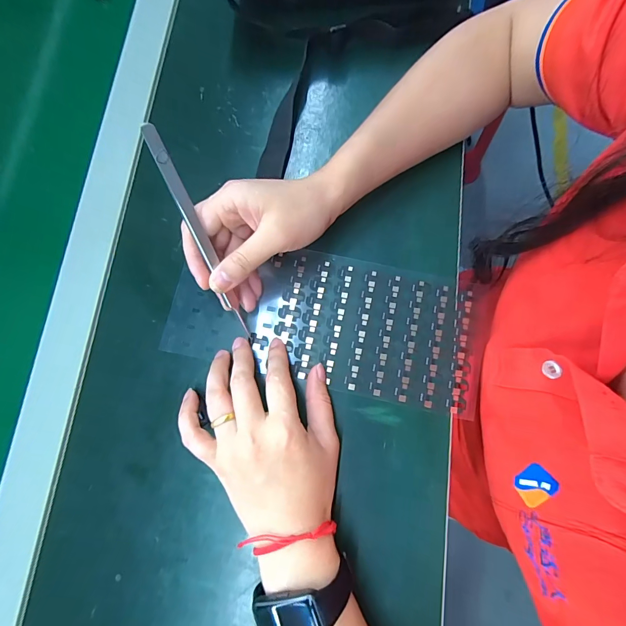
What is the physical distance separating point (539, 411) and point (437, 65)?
0.891 feet

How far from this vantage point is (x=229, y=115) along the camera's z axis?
1.131 feet

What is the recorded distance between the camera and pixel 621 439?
160 millimetres

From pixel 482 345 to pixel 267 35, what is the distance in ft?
1.149

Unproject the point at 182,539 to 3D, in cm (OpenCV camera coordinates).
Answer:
(-9.7, 16.9, 26.6)

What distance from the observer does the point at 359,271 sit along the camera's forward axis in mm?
309

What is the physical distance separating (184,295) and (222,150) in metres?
0.142

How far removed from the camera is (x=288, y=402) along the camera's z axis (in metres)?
0.239

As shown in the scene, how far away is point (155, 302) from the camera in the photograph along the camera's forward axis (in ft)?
1.005

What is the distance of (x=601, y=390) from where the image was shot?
7.11 inches

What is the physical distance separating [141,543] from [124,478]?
0.049 metres

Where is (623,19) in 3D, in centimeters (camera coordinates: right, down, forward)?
(17.9, -16.9, 20.5)

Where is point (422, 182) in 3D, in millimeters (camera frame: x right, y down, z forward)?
(99, -117, 319)

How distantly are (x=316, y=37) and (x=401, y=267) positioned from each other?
0.788 feet

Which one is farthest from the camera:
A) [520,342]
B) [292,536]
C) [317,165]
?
[317,165]

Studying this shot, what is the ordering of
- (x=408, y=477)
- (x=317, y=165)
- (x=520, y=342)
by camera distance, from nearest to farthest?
(x=520, y=342)
(x=408, y=477)
(x=317, y=165)

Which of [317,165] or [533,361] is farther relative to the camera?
[317,165]

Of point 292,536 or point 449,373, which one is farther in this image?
point 449,373

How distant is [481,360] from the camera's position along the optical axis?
0.954ft

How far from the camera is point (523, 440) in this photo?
23.8 centimetres

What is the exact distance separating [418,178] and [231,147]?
175mm

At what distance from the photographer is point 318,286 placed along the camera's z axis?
306 millimetres

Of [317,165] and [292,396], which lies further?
[317,165]
